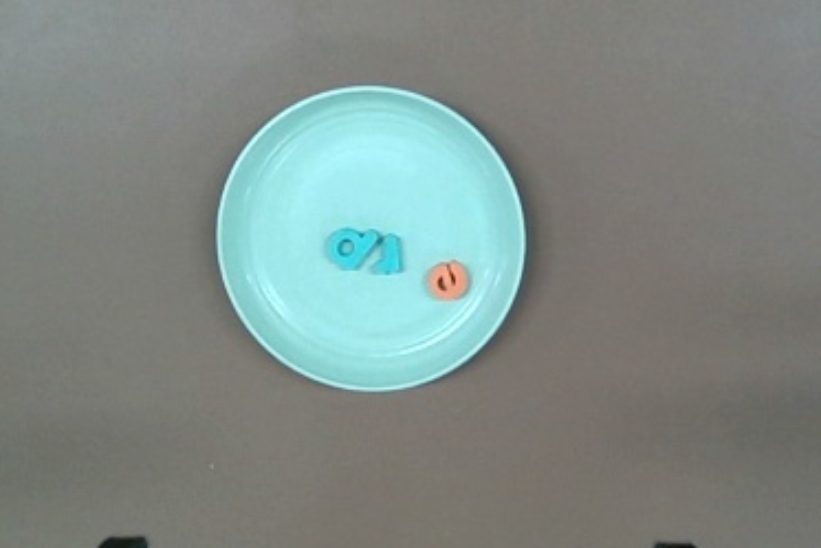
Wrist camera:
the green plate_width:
0.201 m
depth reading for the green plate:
0.574 m
